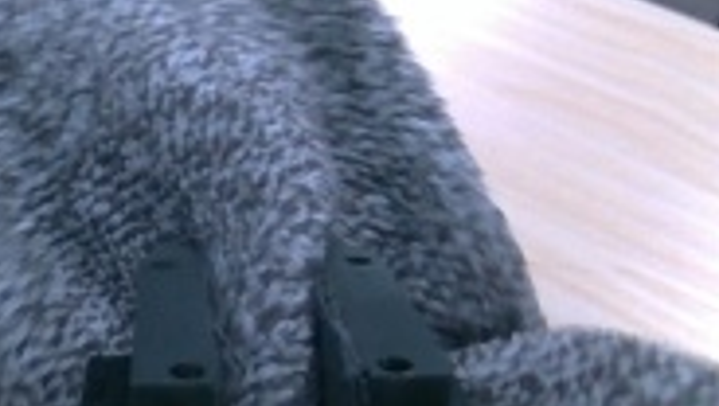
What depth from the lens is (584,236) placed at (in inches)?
12.72

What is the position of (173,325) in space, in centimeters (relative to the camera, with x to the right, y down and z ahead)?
(-1.8, 1.2, 7.9)

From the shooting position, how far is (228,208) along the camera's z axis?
0.094 metres

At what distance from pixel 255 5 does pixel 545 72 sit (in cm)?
29.9

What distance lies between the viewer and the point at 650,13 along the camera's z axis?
1.438 feet

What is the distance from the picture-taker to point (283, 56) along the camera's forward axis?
0.346 ft

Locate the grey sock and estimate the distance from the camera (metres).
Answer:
[212,162], 0.095 metres

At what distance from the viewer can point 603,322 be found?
29.5 centimetres

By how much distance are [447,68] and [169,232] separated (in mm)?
300

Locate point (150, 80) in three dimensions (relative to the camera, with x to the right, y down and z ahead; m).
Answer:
(-0.024, -0.014, 0.097)

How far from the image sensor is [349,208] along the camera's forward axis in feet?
0.345

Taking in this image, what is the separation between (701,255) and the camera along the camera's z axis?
0.325 m

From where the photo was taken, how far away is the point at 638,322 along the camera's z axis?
29.8 cm

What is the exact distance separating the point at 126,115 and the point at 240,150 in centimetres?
1.4

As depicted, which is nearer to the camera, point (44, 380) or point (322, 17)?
point (44, 380)

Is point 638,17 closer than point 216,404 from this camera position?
No

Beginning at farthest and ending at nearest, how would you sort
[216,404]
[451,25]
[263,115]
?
[451,25] → [263,115] → [216,404]

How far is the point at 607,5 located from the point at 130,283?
15.15 inches
